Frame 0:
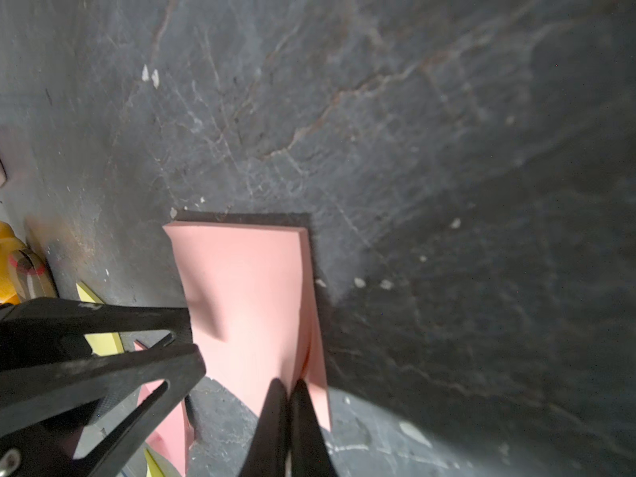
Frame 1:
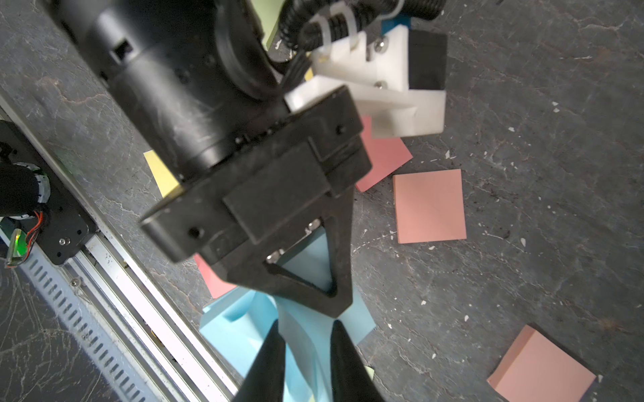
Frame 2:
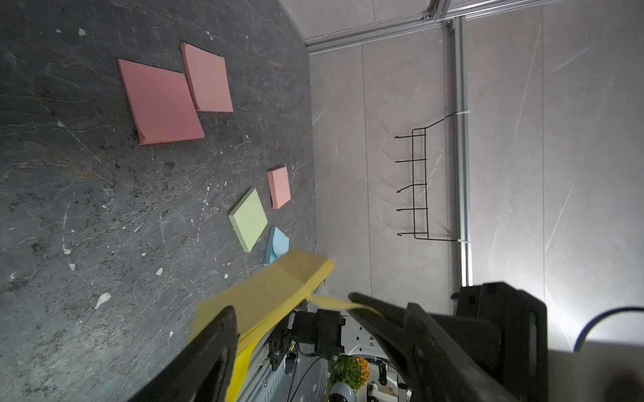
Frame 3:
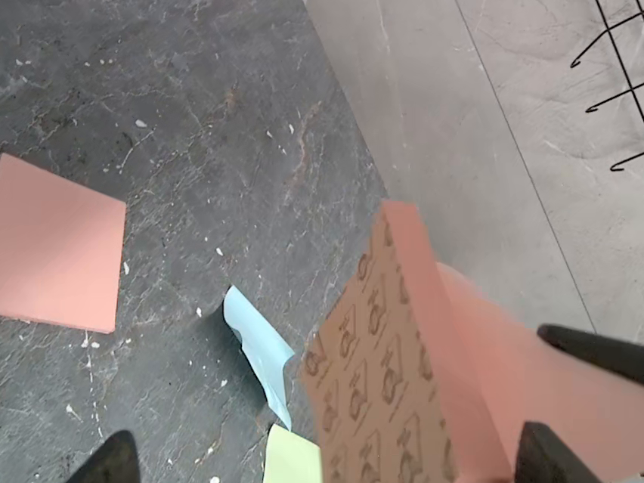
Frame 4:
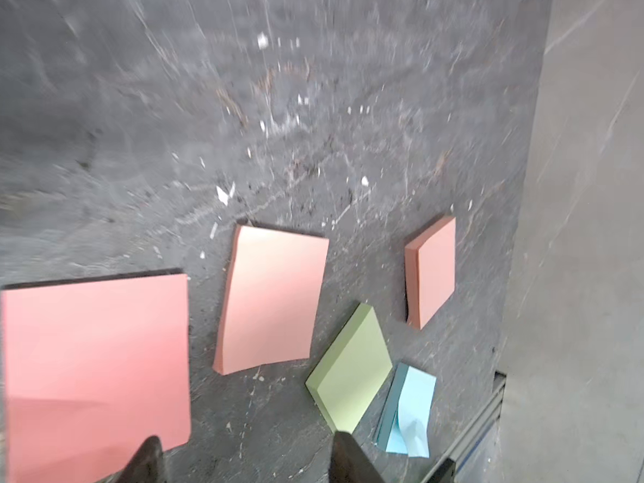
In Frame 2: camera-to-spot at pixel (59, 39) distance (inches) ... 6.8
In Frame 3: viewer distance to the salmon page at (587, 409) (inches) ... 4.3
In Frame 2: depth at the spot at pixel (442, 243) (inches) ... 29.1
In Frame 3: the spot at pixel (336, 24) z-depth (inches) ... 28.5
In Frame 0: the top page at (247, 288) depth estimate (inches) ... 4.0
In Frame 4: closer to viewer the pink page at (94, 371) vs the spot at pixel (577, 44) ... pink page at (94, 371)
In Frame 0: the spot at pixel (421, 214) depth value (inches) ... 2.5
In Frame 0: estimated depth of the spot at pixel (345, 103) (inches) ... 2.6
